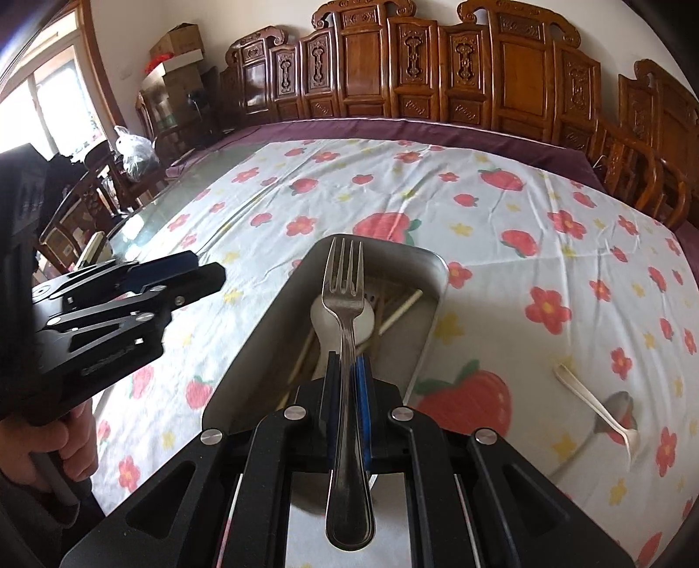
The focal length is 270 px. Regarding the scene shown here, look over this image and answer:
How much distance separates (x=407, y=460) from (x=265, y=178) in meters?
0.54

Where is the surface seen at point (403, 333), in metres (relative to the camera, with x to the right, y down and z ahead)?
(0.048, 0.034, 0.231)

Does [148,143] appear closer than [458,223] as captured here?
No

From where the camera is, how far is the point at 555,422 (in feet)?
0.50

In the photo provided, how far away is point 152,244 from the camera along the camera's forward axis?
0.43m

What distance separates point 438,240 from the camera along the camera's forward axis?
0.980ft

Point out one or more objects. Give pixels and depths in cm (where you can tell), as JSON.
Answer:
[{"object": "steel fork", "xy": [345, 293], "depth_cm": 14.7}, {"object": "white ladle", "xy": [321, 315]}, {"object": "metal spoon", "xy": [618, 404]}, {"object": "metal tray", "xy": [271, 323], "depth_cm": 20.9}, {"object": "white plastic fork", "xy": [581, 389]}]

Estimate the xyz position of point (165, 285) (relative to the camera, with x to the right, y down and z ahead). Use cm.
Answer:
(-9.3, -0.5, 11.5)

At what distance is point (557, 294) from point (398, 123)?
966 mm

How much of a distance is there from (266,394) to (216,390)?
0.06m

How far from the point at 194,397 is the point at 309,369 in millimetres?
124

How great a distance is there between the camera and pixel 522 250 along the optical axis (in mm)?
269

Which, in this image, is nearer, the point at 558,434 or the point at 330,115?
the point at 558,434

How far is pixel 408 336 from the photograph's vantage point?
228 mm

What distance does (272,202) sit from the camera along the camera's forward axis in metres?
0.42

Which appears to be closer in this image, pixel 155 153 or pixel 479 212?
pixel 479 212

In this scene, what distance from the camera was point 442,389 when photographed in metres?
0.20

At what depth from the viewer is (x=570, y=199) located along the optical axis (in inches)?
12.62
